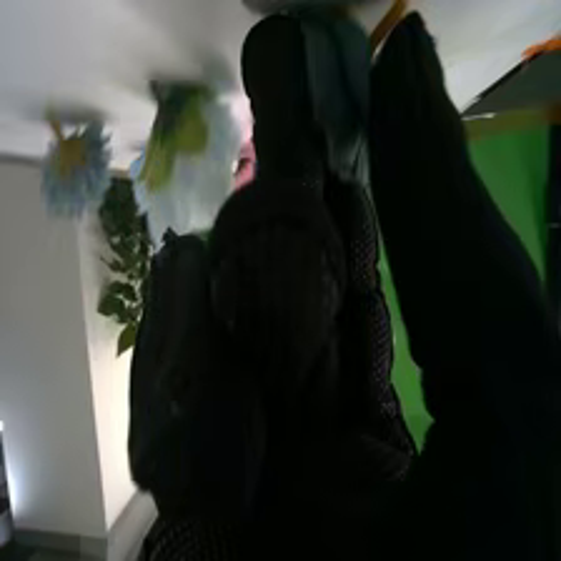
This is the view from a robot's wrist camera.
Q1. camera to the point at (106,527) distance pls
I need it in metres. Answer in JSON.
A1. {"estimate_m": 2.463}

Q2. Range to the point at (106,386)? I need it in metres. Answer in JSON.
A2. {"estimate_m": 2.488}

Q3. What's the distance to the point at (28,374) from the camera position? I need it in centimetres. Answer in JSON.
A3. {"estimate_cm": 240.4}

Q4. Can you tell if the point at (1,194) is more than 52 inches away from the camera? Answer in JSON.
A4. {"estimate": true}

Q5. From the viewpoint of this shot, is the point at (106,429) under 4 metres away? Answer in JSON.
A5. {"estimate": true}

